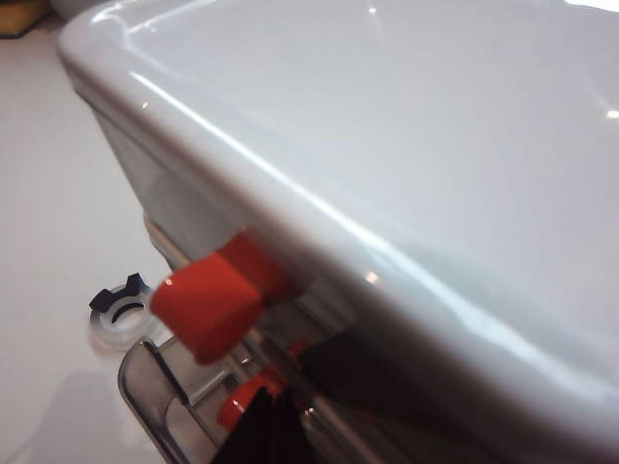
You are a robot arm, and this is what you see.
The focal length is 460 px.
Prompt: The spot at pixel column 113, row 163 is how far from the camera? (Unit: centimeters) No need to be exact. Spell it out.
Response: Forty-eight centimetres.

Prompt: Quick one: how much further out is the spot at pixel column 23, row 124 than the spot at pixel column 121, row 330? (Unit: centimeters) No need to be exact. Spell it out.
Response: Twenty-two centimetres.

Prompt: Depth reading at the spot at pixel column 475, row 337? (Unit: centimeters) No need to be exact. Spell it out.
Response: Seven centimetres.

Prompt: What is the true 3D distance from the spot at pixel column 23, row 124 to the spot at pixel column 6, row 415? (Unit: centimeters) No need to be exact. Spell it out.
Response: Thirty-eight centimetres.

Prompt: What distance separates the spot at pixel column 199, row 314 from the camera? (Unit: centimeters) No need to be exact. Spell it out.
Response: Eight centimetres.

